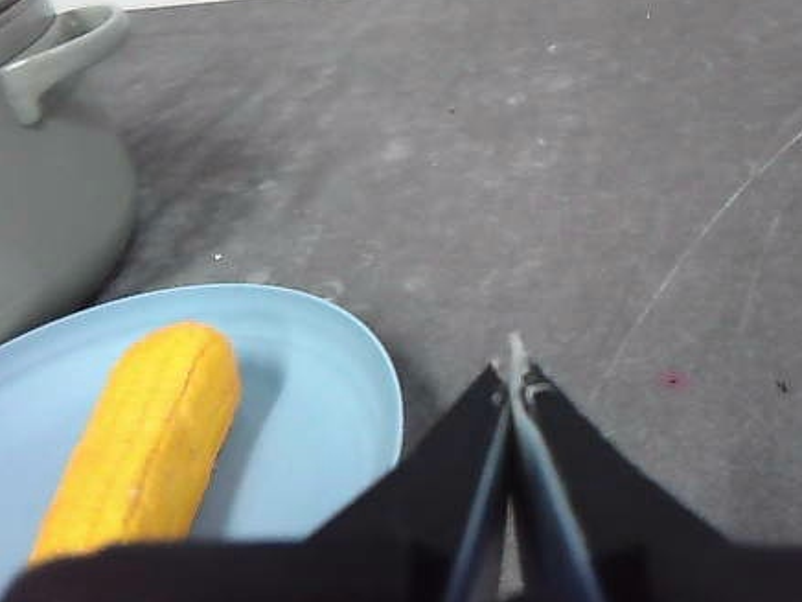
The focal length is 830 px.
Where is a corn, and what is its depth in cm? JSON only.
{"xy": [144, 455], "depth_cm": 24.8}
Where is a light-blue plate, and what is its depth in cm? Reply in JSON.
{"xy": [311, 440], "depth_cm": 29.2}
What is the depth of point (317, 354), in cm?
32.2
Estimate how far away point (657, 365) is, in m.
0.305
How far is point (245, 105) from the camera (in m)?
0.573
